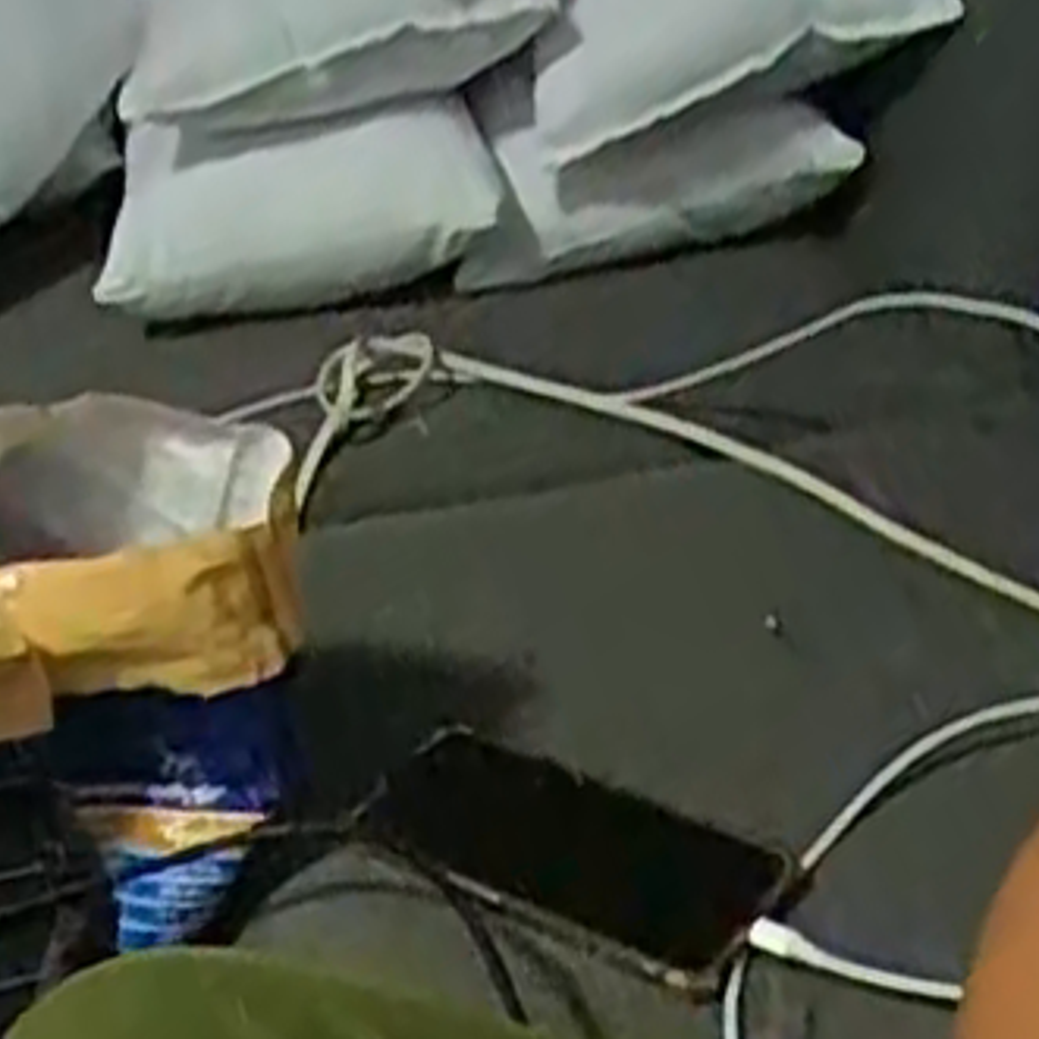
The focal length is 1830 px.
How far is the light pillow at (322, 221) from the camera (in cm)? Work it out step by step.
Edges: (113, 226), (501, 190)
Real span ~ 24.6 cm
Apparent span = sqrt((501 - 113)**2 + (226 - 190)**2) = 390 px
Distance = focal length * real span / apparent span = 1830 * 24.6 / 390 = 115.4 cm
